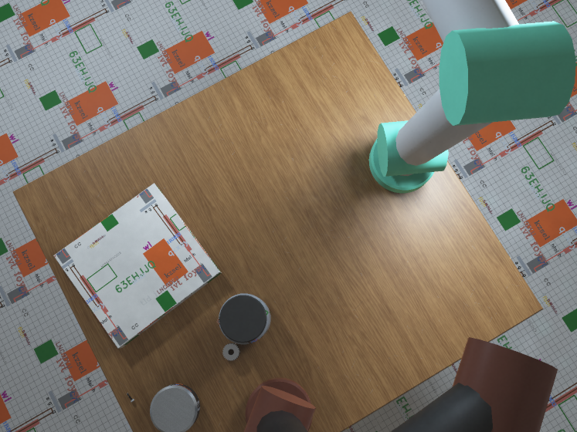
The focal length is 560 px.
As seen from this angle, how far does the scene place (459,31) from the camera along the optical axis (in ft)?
1.875

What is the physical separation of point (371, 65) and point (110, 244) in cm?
62.5

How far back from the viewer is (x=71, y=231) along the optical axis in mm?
1093

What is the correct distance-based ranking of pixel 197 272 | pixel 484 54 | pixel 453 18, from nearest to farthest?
pixel 484 54 < pixel 453 18 < pixel 197 272

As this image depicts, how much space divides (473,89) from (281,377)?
2.209 ft

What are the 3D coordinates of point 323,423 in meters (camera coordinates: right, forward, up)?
(0.063, 1.026, -0.378)

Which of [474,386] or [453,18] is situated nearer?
[474,386]

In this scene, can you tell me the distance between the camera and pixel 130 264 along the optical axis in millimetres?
1056

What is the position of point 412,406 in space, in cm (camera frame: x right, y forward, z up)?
(37.6, 170.1, -57.5)

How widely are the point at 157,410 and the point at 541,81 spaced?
810 millimetres

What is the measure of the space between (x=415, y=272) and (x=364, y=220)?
0.138 metres

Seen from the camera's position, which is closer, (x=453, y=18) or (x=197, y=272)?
(x=453, y=18)

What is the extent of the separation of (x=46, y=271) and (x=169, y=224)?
0.905 m

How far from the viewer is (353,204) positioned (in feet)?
3.605

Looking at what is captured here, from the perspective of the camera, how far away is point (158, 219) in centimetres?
107.0

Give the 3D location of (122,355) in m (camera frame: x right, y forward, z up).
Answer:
(-0.309, 1.050, -0.259)

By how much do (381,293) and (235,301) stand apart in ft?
0.950

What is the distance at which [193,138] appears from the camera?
1125mm

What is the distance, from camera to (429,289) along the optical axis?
106.9 centimetres

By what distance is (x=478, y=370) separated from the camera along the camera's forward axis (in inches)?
22.09

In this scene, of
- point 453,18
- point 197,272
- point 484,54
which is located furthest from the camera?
point 197,272

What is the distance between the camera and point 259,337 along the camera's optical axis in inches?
37.94
